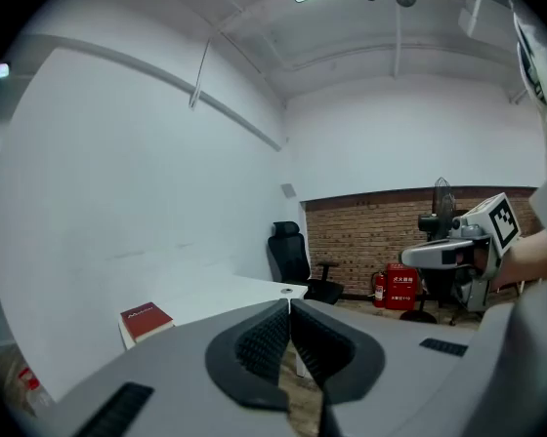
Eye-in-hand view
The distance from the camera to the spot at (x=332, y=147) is 66.2 in.
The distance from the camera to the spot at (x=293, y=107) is 76.8 in.
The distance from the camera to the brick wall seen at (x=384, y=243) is 59.4 in.
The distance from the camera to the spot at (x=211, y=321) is 2.8 in.
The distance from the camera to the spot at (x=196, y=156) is 35.3 in.
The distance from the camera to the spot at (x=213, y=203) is 39.1 in.
